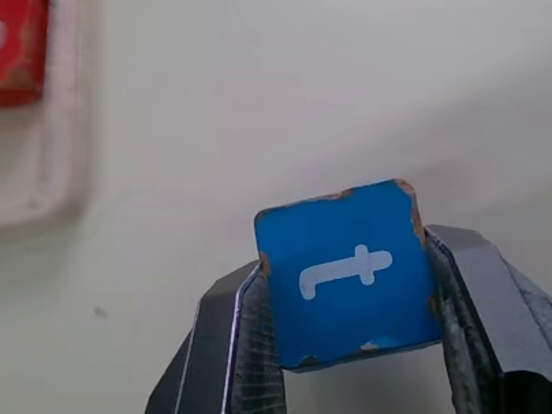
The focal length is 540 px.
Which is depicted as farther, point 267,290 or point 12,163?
point 12,163

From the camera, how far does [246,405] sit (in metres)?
0.067

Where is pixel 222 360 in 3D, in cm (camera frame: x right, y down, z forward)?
(-0.7, 2.0, 6.9)

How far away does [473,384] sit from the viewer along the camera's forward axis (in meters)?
0.067

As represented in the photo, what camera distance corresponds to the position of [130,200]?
13.1 cm

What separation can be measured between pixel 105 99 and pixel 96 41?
1.9 centimetres

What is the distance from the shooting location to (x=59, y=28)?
0.505 feet

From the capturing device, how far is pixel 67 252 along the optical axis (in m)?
0.127

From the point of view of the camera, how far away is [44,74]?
0.148 meters

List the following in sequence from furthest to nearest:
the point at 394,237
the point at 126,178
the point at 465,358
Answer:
1. the point at 126,178
2. the point at 394,237
3. the point at 465,358

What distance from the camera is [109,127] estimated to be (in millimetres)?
140

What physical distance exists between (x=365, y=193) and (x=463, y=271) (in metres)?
0.029

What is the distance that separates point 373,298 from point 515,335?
3.2cm

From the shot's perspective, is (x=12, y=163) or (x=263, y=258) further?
(x=12, y=163)

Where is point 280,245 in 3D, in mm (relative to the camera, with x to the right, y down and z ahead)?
(1, 7, 101)

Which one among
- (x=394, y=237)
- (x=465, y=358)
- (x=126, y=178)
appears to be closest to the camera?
(x=465, y=358)

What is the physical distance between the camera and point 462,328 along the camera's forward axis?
0.071m

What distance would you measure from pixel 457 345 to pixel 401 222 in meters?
0.028

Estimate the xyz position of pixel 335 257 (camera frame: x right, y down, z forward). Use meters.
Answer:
(0.011, 0.009, 0.097)

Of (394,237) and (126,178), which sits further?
(126,178)

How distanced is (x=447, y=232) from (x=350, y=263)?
0.70 inches

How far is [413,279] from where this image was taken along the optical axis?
93 millimetres
